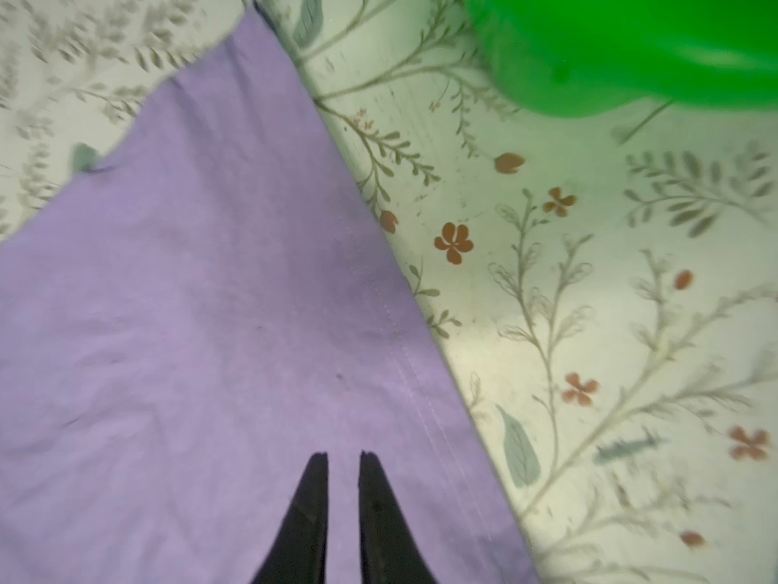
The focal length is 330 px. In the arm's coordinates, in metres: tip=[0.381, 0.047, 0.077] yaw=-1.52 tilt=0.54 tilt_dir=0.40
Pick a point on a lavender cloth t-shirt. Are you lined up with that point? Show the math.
Lavender cloth t-shirt: pixel (187, 335)
Going straight down, the gripper lands at: (367, 401)
Offset right in the image: about -0.097 m
Offset up in the image: about 0.028 m
Image right, in the arm's axes = (cos(yaw), sin(yaw)) = (cos(-1.52), sin(-1.52)) = (0.051, -0.999)
Image up, in the arm's axes = (-sin(yaw), cos(yaw)) = (0.999, 0.051)
Move = offset right * image right + offset up * image up = -0.097 * (0.051, -0.999) + 0.028 * (0.999, 0.051) = (0.023, 0.098) m
New position = tip + move = (0.381, 0.047) + (0.023, 0.098) = (0.404, 0.145) m
Length of the move = sqrt(0.023^2 + 0.098^2) = 0.101 m
Lined up (within 0.02 m)? 0.101 >= 0.02, so no
